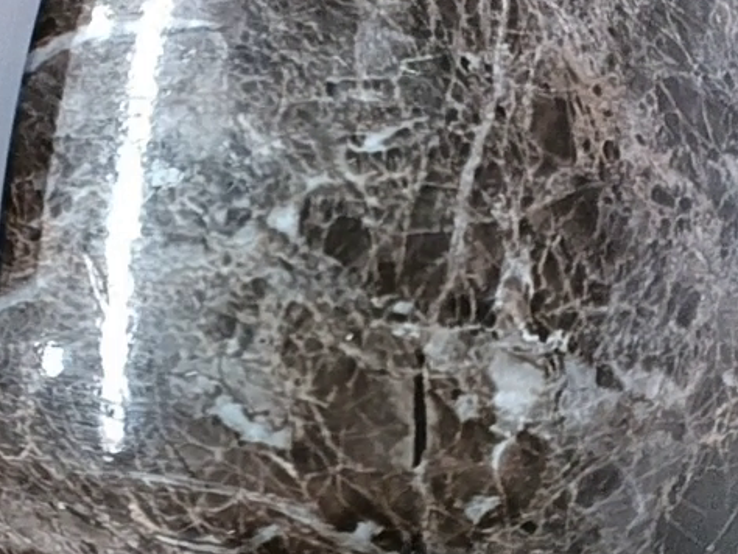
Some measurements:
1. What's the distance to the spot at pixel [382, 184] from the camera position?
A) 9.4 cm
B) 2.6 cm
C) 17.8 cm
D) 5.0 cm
A
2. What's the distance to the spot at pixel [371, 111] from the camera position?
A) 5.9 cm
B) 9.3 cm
B
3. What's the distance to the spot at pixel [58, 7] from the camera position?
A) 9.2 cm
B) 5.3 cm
A
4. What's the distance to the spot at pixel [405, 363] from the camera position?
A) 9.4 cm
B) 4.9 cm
A
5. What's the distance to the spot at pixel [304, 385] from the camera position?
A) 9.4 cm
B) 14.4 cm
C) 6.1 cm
A
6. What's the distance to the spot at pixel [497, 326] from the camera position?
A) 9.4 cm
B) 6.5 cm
A
